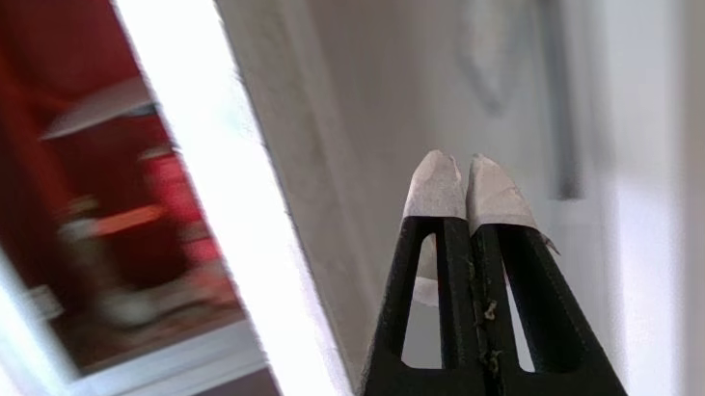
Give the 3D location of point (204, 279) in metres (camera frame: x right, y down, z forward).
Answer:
(-0.170, 0.097, 0.763)

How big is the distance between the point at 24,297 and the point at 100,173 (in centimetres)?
15.3

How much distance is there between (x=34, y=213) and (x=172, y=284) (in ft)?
0.56

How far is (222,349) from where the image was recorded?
2.412ft

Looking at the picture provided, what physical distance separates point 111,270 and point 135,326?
0.07m

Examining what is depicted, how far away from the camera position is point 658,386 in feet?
2.53

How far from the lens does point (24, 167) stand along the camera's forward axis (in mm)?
697

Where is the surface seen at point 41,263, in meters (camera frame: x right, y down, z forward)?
(-0.335, 0.072, 0.720)

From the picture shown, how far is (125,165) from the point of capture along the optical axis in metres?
0.73

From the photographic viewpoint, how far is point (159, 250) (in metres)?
0.77

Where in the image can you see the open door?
(407,44)

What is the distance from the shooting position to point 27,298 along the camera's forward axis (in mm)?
687

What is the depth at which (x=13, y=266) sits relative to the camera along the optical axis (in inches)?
26.59

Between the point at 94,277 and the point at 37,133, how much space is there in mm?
173

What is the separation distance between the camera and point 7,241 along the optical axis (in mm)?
673
